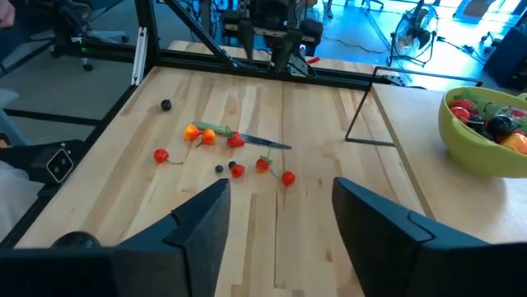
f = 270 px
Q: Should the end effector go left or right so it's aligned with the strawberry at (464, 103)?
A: Right
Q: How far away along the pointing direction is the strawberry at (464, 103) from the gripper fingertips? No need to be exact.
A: Around 0.26 m
